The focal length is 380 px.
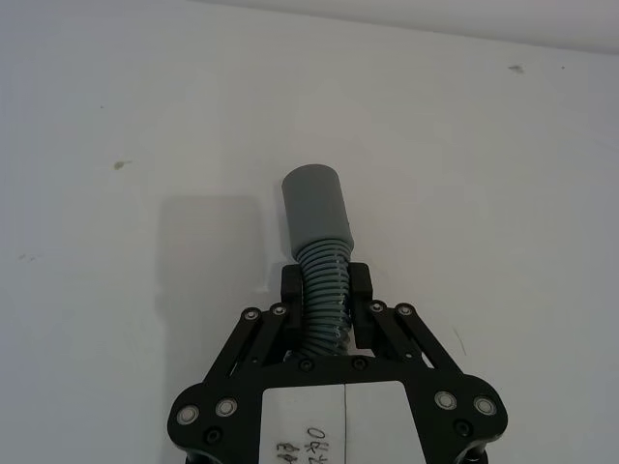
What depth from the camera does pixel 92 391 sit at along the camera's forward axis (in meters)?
0.140

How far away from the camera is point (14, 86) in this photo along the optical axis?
0.194 meters

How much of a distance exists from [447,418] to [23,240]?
0.571 feet

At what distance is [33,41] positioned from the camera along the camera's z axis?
210 mm

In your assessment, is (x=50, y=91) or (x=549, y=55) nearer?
(x=50, y=91)

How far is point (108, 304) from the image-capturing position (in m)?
0.153

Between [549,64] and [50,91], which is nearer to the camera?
[50,91]

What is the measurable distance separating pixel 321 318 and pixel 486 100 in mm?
175

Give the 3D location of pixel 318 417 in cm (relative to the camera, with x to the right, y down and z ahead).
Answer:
(0.2, 4.8, 9.9)

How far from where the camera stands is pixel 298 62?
223mm

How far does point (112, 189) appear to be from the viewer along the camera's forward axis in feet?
0.569

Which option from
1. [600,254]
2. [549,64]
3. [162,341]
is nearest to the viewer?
[162,341]

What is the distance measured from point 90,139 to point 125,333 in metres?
0.098

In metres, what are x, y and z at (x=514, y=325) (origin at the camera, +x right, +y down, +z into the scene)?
(0.092, 0.042, 0.171)

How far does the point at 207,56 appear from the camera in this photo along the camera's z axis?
21.6cm

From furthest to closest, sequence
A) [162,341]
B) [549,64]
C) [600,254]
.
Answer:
[549,64] > [600,254] > [162,341]

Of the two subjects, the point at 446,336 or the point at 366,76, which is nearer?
the point at 446,336

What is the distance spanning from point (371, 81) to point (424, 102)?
0.033 metres

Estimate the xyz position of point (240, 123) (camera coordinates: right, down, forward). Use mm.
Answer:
(-37, -57, 199)

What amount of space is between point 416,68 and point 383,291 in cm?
14.8

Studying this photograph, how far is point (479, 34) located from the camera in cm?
27.7

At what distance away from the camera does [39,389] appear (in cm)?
13.8

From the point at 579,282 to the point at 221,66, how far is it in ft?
0.721
